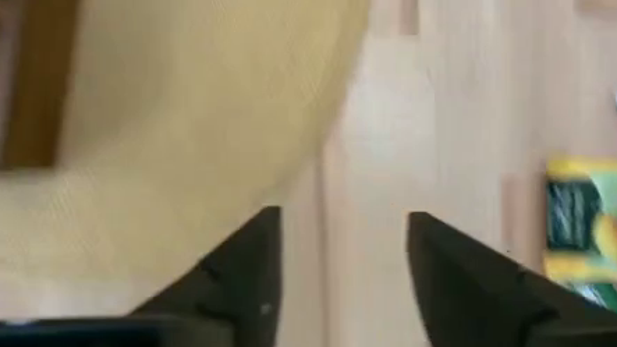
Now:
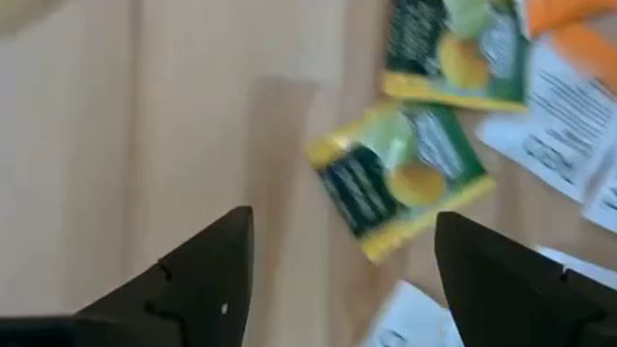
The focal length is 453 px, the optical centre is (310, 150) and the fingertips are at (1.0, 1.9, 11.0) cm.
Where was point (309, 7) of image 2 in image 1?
[470, 198]
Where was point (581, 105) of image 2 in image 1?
out of view
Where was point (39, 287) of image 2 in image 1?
out of view
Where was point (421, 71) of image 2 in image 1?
[578, 249]
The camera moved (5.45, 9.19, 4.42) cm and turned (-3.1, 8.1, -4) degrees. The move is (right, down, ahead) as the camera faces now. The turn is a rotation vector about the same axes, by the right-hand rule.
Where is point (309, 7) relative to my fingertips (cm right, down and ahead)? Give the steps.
In image 1: (470, 198)
Lens distortion: small
Corrected for the turn = (470, 198) rotated by (3.1, -8.1, 4) degrees = (398, 180)
Shift in y = 180 - 7 = 173 px
Pixels from centre = 180 - 150 = 30 px
Depth = (focal length * move down - pixels from centre * move ahead) / shift = (453 * 9.19 - 30 * 4.42) / 173 = (4163.07 - 132.6) / 173 = 4030.47 / 173 = 23.3 cm
Right of the camera = (x - centre x) * depth / focal length = (309 - 310) * 23.3 / 453 = -0.1 cm
Down from the camera = (y - centre y) * depth / focal length = (7 - 150) * 23.3 / 453 = -7.4 cm
Offset = (right, down, depth) - fingertips = (-0.1, -7.4, 23.3) - (1.0, 1.9, 11.0) = (-1.1, -9.3, 12.3) cm
Between the fingers? no
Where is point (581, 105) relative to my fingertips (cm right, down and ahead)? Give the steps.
In image 1: out of view, so can't triangulate
Depth by eye: about 23.9 cm
Right of the camera: about 14.5 cm
Down from the camera: about -2.4 cm
Offset = (right, down, depth) - fingertips = (14.5, -2.4, 23.9) - (1.0, 1.9, 11.0) = (13.5, -4.3, 12.9) cm
Between the fingers? no
